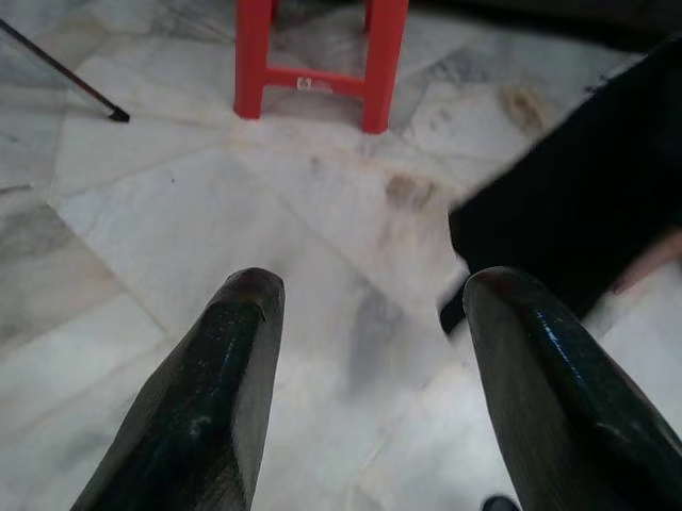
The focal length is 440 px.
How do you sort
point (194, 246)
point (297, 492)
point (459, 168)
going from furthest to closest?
point (459, 168) > point (194, 246) > point (297, 492)

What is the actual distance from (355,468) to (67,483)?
42.8cm

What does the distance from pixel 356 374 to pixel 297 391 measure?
10.5 cm

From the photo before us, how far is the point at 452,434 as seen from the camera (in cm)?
72.7

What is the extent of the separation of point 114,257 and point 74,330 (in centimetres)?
14.5

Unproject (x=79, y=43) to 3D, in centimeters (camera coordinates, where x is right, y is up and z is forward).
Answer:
(-62.8, 50.2, 99.8)

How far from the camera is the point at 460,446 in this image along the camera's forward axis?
72.0cm

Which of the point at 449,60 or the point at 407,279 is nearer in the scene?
the point at 407,279

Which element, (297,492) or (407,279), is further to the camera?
(407,279)

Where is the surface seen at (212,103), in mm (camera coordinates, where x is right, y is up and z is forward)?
(-302, 345, 963)

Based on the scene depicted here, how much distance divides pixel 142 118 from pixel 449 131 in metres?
0.688

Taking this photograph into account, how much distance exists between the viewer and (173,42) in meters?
1.036

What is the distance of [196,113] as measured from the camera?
946mm

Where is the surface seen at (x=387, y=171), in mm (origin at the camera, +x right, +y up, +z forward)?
(88, 185, 940)

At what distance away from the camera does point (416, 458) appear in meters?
0.703

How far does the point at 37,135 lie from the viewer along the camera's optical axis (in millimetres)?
882

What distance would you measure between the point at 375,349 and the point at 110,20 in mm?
1016

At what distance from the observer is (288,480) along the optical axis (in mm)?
663

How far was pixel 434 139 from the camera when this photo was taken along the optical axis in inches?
38.97

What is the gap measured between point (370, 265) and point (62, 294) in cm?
55.8

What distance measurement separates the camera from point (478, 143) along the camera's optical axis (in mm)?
1002

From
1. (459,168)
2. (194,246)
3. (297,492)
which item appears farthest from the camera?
(459,168)

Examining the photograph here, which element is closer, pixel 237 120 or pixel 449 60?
pixel 237 120
